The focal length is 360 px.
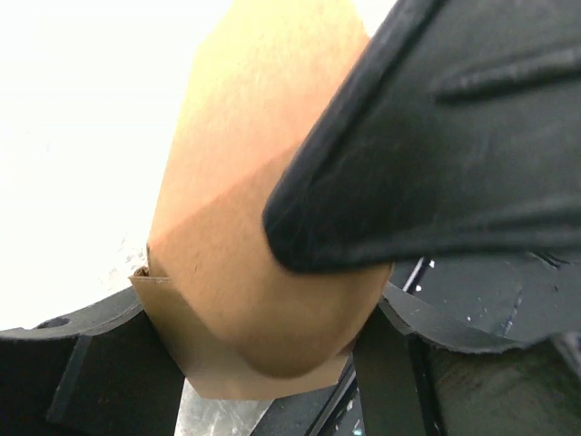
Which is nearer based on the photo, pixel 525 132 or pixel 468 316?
pixel 525 132

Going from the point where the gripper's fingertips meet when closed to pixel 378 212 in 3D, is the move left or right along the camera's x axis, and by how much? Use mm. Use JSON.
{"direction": "right", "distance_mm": 18}

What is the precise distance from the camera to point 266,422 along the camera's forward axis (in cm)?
18.5

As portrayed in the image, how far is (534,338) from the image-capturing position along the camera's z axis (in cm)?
22.5

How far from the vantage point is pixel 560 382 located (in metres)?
0.03

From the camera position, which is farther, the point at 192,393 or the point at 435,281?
the point at 435,281

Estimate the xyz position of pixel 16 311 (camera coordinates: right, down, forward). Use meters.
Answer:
(-0.139, 0.046, 0.179)

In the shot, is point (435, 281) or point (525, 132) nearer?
point (525, 132)

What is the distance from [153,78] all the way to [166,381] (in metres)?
0.22

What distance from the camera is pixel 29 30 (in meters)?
0.24

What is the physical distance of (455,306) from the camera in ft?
0.74

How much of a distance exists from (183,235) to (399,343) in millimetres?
49

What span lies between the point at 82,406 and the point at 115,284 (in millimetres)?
145

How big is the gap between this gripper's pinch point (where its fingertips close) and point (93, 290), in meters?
0.11

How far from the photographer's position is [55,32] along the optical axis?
24.5 cm

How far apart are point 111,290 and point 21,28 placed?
0.20 metres

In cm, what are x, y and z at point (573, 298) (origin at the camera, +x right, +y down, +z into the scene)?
(19.6, 5.4, 24.2)

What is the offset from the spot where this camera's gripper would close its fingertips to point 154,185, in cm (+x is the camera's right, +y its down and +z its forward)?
(-7.7, -3.9, 6.9)

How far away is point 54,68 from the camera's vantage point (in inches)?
9.23

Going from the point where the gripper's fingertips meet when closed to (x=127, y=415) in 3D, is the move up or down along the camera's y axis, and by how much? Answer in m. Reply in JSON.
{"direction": "down", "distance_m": 0.024}

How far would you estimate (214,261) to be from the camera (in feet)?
0.24

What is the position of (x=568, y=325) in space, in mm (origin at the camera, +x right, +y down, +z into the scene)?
(186, 70, 233)

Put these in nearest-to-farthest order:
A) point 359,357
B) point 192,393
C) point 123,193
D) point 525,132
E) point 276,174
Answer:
point 525,132
point 276,174
point 359,357
point 192,393
point 123,193

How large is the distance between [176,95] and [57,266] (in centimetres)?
13.2

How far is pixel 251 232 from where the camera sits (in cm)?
7.0

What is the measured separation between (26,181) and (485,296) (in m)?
0.29

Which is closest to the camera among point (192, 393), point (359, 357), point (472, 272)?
point (359, 357)
